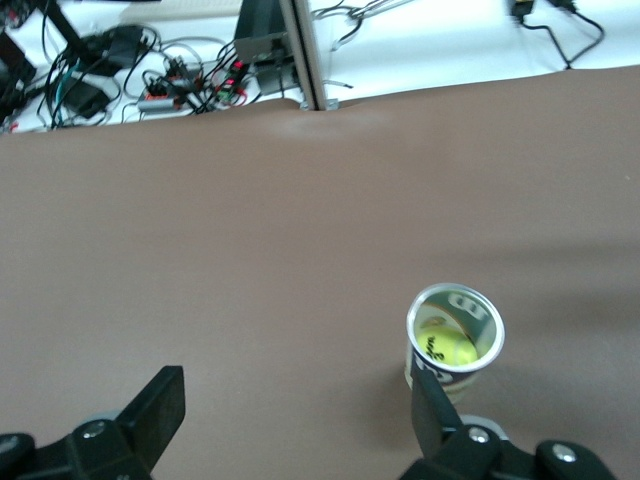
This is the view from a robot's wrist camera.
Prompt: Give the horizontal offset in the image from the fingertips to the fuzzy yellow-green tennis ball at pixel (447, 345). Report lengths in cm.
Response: right by 12.3

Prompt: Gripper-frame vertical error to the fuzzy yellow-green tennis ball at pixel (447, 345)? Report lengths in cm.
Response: down by 4.6

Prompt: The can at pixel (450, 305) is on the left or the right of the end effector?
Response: right

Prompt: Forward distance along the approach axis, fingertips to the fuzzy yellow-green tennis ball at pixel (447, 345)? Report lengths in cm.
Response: 18.3

